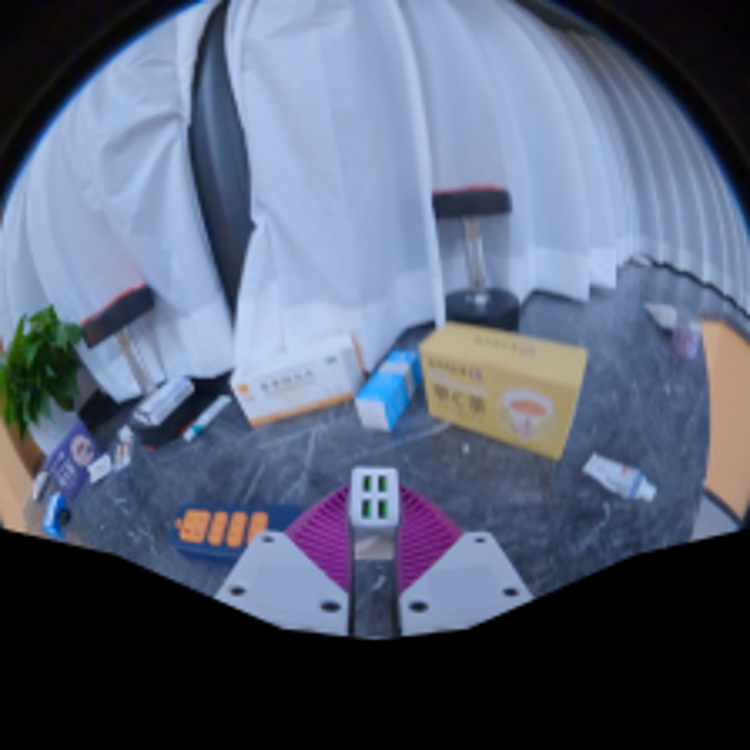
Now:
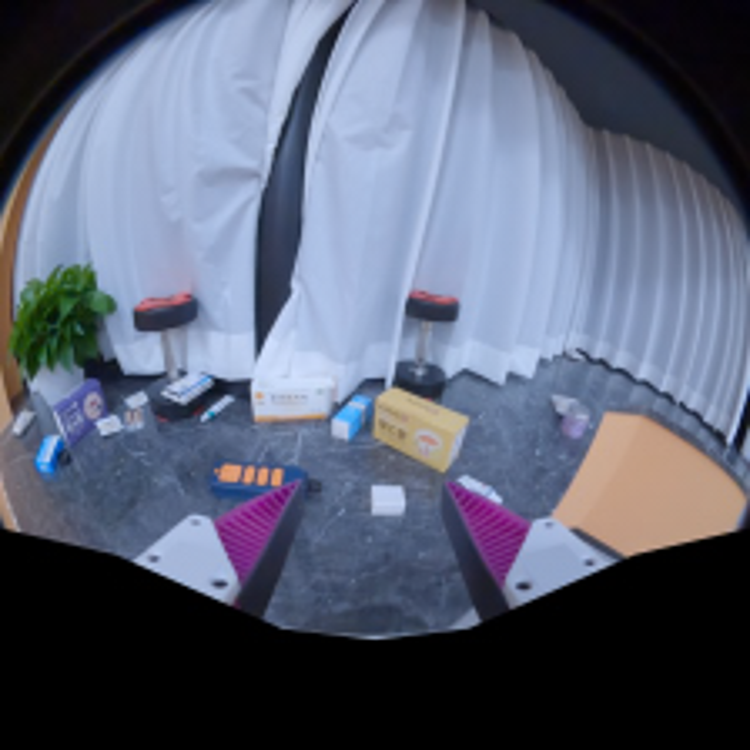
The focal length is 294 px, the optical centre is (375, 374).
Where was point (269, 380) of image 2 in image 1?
[257, 361]
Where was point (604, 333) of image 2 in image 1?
[661, 232]
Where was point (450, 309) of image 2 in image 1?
[499, 197]
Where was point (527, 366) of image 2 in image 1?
[607, 274]
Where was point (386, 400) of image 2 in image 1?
[440, 349]
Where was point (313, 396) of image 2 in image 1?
[321, 370]
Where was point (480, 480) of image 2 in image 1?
[617, 461]
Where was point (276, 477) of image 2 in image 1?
[256, 529]
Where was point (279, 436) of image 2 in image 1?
[283, 444]
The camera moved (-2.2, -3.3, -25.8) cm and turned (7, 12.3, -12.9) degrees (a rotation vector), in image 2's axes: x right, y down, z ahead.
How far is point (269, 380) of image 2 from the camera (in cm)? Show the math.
In image 1: (257, 361)
Lens distortion: too large to triangulate
Depth by eye: about 63.2 cm
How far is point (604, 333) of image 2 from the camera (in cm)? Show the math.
In image 1: (661, 232)
Lens distortion: too large to triangulate
Depth by eye: about 132.5 cm
